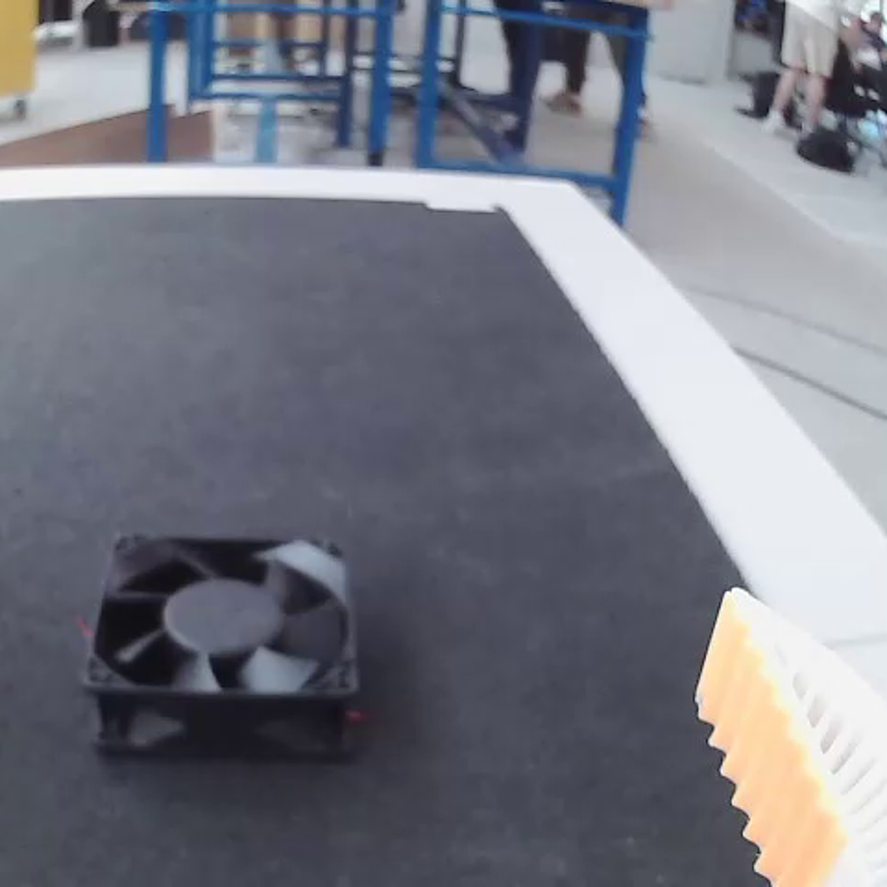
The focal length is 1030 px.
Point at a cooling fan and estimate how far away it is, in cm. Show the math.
Location: (224, 636)
Opposite edges: (92, 643), (354, 649)
Size in pixels = sqrt((354 - 92)^2 + (649 - 643)^2) = 262 px
True size: about 9.2 cm
Distance from the camera = focal length * true size / size in pixels = 1030 * 9.2 / 262 = 36.2 cm
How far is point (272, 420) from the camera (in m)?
0.554
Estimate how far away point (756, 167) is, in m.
4.525
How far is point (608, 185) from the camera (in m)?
2.951
